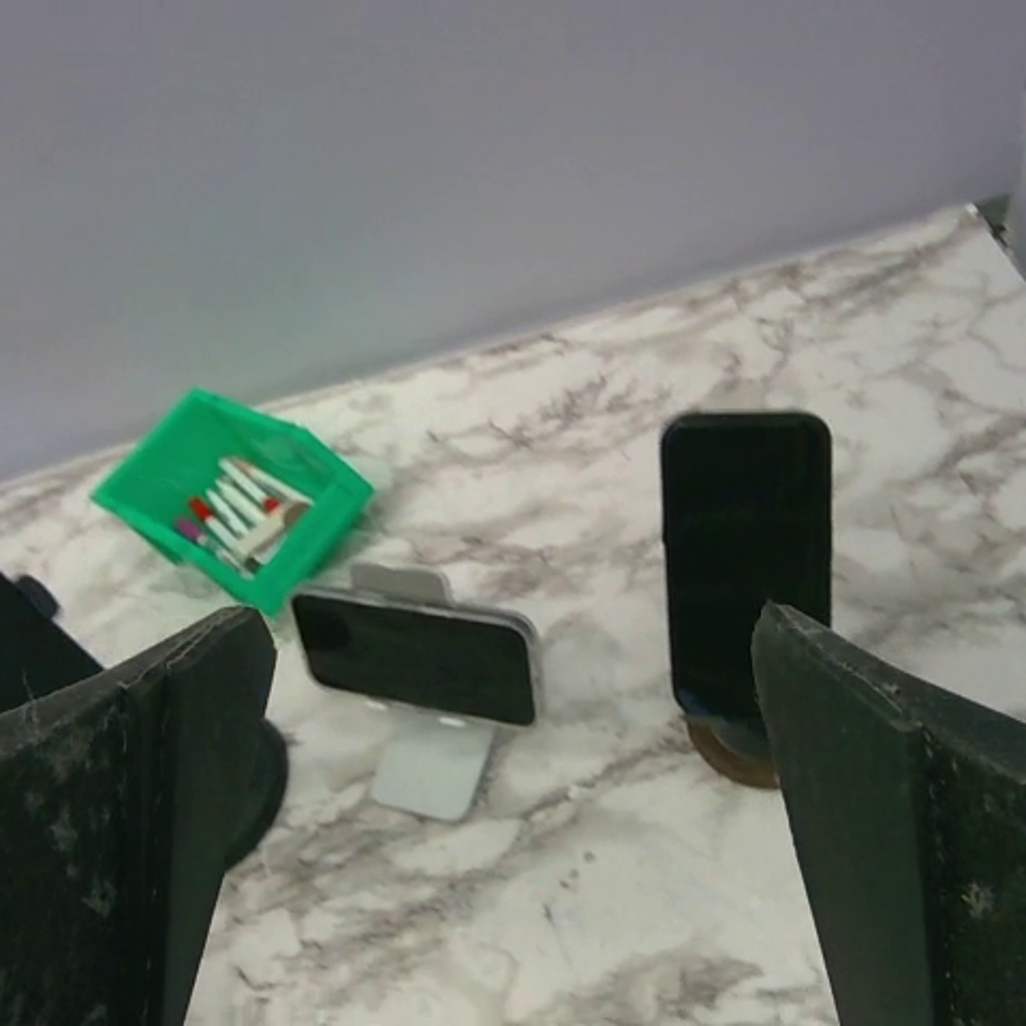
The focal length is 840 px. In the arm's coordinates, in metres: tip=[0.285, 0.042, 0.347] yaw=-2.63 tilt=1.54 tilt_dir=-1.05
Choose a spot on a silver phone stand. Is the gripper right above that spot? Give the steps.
Silver phone stand: at (434, 757)
Where the gripper would land: (722, 976)
Gap right in the picture ≈ -0.154 m
Gap up in the picture ≈ 0.126 m
Picture right, in the arm's axes = (cos(yaw), sin(yaw)) = (cos(-2.63), sin(-2.63)) = (-0.872, -0.490)
Picture up, in the arm's axes = (-sin(yaw), cos(yaw)) = (0.490, -0.872)
Move = gap right × picture right + gap up × picture up = -0.154 × (-0.872, -0.490) + 0.126 × (0.490, -0.872) = (0.196, -0.034) m
Goal = tip + move = (0.285, 0.042) + (0.196, -0.034) = (0.481, 0.008) m
Distance to move = √(0.196² + (-0.034)²) = 0.199 m
Lined up (within 0.02 m)? 0.199 ≥ 0.02, so no
